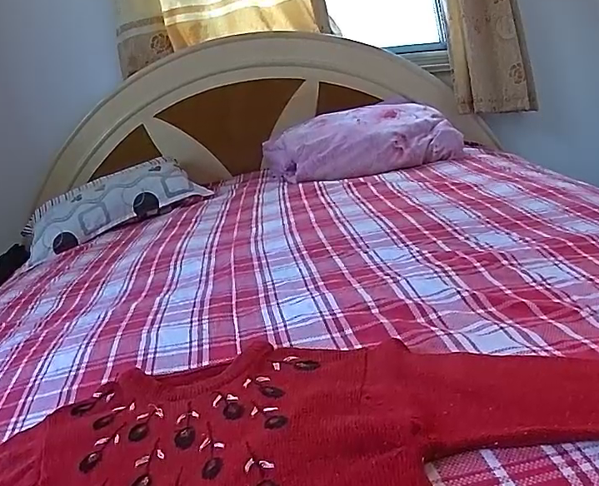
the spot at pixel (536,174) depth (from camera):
1.23 m
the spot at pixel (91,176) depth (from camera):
1.96 m
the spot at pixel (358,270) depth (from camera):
0.75 m
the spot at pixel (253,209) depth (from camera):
1.31 m
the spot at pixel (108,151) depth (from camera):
1.94 m
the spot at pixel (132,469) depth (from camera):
0.38 m
